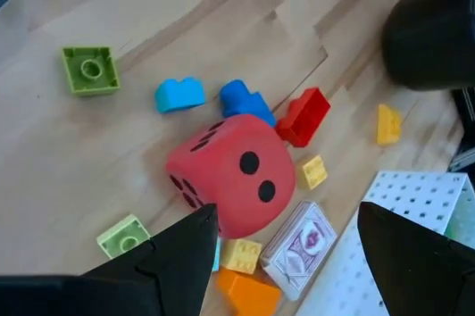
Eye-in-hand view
**Question:** Tell the distance of the fingers tips to the yellow block at x=243, y=255.
**Answer:** 0.195 metres

**Question:** Does the end effector need a leftward or rightward shift to align with the red block at x=303, y=113?
**Answer:** right

**Question:** Give me the in-plane correction for aiming the gripper at the playing card at x=298, y=248.
**Answer:** right: 0.029 metres and down: 0.150 metres

**Question:** is the red die at x=232, y=181 left of the jaws
Yes or no?
**Answer:** yes

**Question:** what's the forward distance to the playing card at x=298, y=248 from the fingertips along the approach axis
**Answer:** 0.182 metres

**Question:** Determine if the end effector, advanced 0.09 metres along its pointing direction, would still be short of the red block at x=303, y=113. Yes or no?
**Answer:** yes

